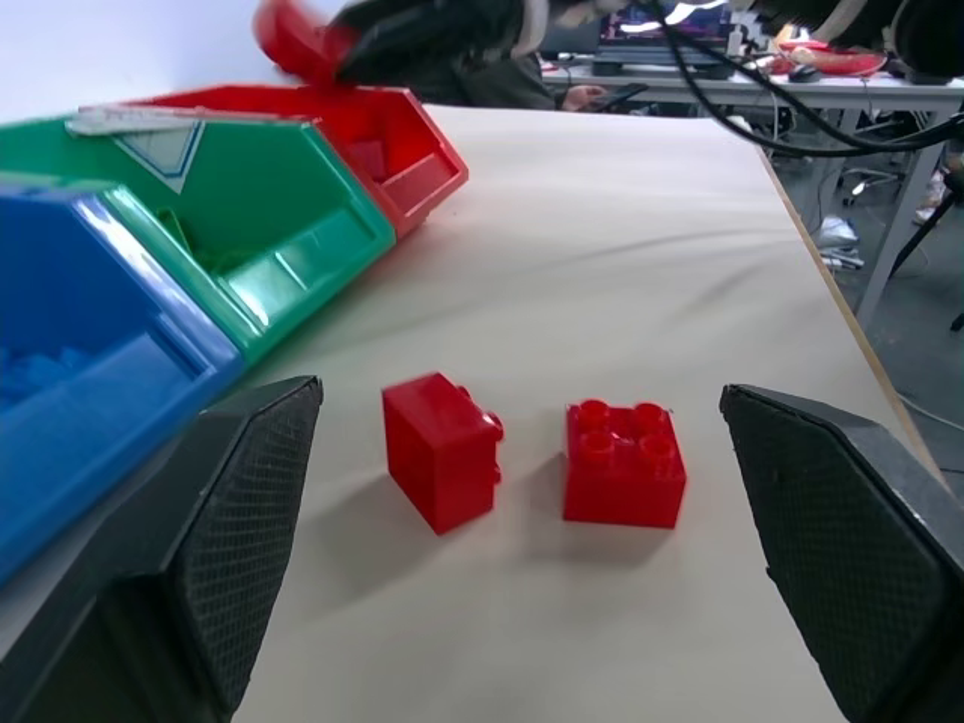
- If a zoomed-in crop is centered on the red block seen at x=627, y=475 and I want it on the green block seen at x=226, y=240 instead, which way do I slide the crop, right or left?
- left
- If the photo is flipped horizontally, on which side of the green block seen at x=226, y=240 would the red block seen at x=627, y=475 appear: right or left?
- left
